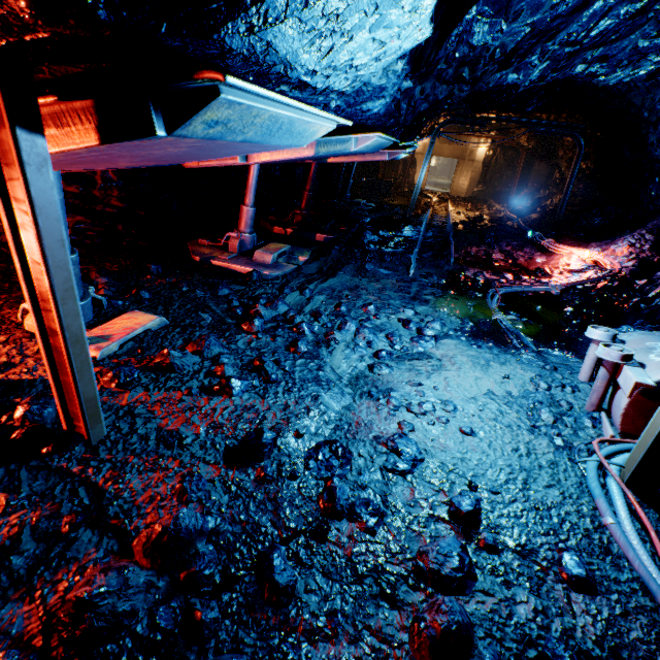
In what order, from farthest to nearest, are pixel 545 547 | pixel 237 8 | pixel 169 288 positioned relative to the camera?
1. pixel 169 288
2. pixel 545 547
3. pixel 237 8

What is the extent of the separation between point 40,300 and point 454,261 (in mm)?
8090

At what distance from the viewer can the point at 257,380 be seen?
296 cm

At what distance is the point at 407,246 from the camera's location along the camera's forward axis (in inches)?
341

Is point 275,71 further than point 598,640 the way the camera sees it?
No

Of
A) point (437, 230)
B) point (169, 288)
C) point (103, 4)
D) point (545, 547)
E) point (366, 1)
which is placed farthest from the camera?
point (437, 230)

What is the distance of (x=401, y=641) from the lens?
5.16ft

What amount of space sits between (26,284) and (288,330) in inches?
103

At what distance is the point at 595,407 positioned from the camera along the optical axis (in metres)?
3.22

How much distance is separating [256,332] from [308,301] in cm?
142

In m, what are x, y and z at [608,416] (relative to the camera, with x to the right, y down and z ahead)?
(2.74, 0.85, 3.25)

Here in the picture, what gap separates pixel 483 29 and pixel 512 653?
6.41m

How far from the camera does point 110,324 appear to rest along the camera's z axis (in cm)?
320

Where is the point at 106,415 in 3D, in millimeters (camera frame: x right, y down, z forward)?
(-1602, 610, 2367)

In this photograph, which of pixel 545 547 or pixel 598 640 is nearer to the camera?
pixel 598 640

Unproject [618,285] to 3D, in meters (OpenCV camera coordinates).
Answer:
(5.20, -0.81, 5.95)

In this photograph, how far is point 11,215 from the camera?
145 centimetres

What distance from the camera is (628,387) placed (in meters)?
2.77

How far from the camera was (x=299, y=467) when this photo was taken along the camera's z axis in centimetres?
229

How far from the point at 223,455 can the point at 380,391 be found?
158cm

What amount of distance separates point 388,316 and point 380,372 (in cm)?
147

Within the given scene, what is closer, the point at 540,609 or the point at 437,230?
the point at 540,609

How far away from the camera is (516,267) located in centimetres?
820
